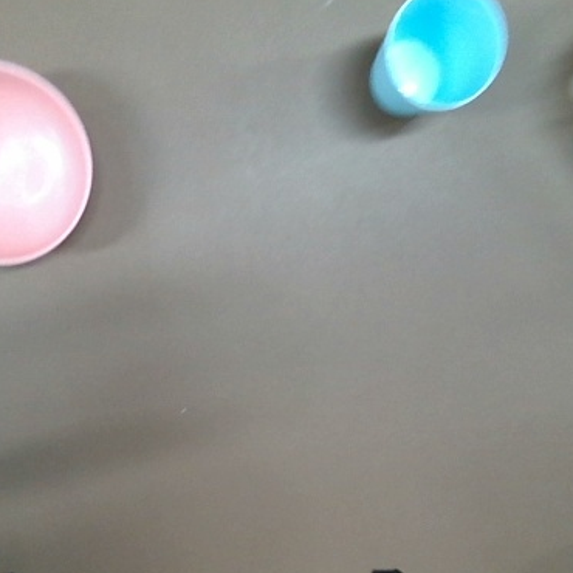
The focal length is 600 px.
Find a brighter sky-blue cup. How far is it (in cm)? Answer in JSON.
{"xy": [439, 47], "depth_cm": 44.4}
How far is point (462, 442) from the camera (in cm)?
52.5
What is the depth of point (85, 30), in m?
0.446
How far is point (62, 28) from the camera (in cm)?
44.5
